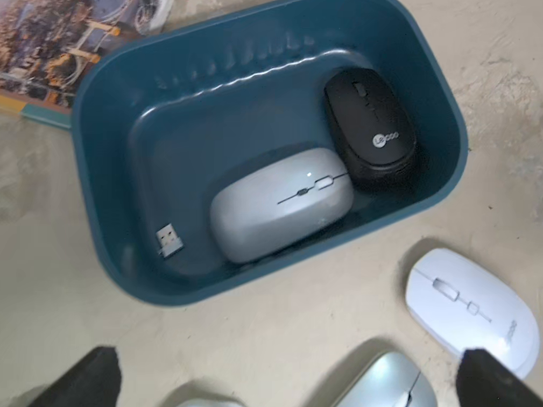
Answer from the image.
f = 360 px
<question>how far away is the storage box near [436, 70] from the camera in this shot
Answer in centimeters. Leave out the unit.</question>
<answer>25.3</answer>
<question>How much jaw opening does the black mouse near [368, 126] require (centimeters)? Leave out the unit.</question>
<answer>6.0</answer>
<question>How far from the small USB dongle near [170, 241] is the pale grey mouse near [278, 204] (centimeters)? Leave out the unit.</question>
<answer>8.3</answer>
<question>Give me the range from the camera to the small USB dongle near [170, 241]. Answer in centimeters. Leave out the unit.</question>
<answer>26.2</answer>
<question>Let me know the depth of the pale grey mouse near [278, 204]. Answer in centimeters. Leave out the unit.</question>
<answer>25.3</answer>
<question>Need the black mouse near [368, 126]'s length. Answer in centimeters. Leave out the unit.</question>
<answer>9.4</answer>
